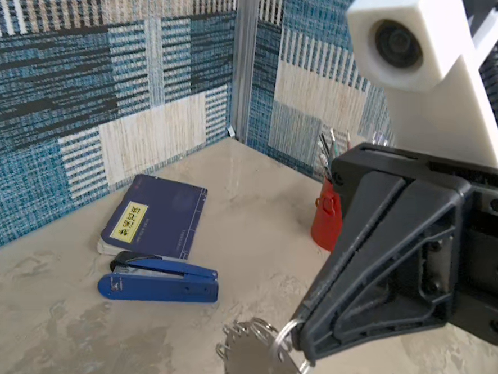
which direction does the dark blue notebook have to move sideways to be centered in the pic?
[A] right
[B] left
[A]
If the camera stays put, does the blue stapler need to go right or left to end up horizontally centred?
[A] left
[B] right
[B]
